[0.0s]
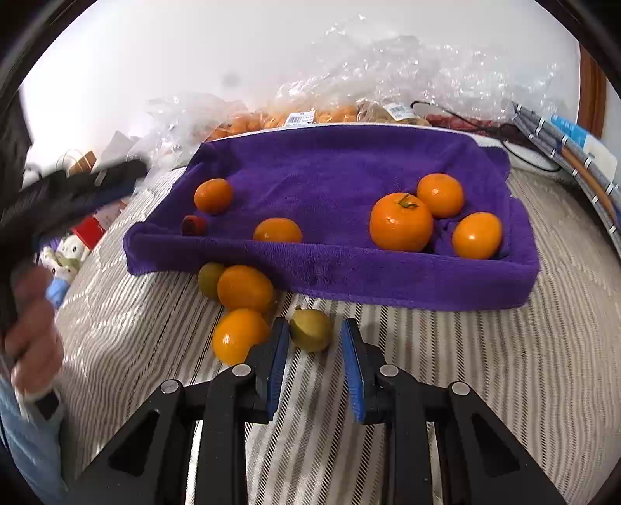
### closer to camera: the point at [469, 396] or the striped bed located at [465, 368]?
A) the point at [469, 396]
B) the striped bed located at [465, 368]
A) the point at [469, 396]

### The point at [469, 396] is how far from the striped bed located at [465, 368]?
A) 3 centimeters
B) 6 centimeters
B) 6 centimeters

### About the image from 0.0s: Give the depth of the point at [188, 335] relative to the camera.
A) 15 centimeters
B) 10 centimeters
A) 15 centimeters

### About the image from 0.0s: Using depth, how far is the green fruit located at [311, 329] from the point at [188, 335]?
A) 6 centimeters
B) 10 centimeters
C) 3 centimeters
B) 10 centimeters

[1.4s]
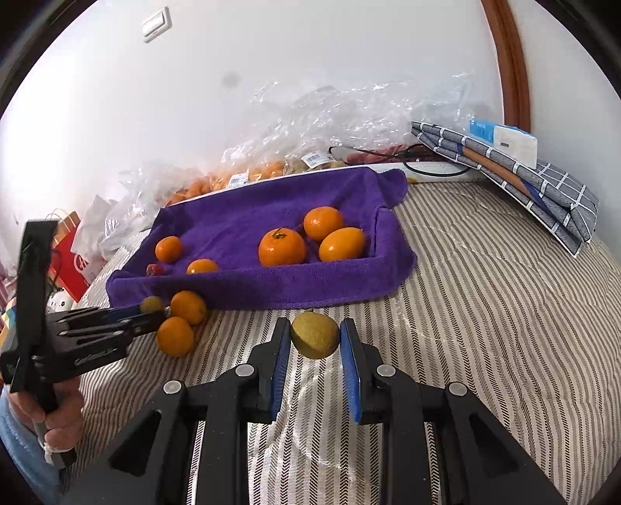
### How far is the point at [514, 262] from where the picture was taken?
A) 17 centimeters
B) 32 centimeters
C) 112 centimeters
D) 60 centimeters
A) 17 centimeters

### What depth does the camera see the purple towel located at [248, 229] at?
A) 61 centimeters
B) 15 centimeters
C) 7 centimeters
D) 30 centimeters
D) 30 centimeters

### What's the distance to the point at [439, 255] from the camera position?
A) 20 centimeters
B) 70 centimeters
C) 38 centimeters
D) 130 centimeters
A) 20 centimeters

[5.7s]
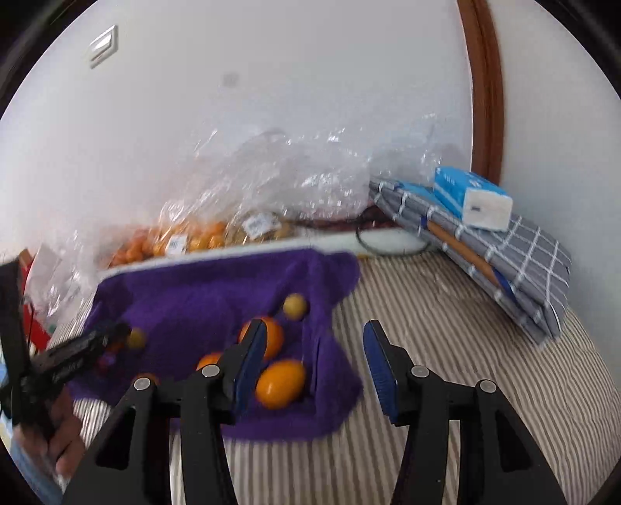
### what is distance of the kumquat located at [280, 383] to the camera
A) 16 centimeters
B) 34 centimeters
A) 16 centimeters

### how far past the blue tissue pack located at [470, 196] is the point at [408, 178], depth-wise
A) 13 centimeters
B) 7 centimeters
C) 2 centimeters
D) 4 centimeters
A) 13 centimeters

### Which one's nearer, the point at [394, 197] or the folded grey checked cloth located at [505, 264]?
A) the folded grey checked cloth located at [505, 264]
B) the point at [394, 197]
A) the folded grey checked cloth located at [505, 264]

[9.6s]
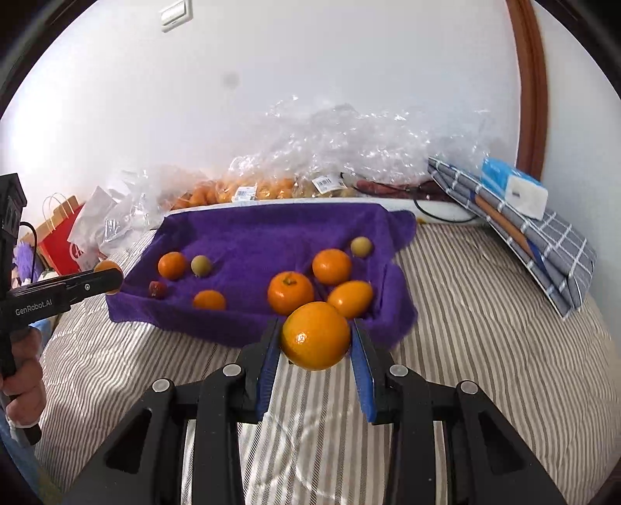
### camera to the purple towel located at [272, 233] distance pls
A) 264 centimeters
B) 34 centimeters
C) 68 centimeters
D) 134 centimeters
B) 34 centimeters

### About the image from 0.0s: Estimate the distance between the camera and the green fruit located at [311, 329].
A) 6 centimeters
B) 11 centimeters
B) 11 centimeters

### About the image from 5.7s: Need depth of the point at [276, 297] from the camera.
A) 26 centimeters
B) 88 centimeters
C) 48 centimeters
A) 26 centimeters

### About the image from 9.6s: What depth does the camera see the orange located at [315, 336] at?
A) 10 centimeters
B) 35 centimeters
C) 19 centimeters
A) 10 centimeters

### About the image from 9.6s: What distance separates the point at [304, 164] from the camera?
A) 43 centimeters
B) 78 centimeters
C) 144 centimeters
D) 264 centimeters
A) 43 centimeters

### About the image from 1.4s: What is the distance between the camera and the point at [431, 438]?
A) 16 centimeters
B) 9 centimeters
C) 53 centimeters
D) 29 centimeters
B) 9 centimeters

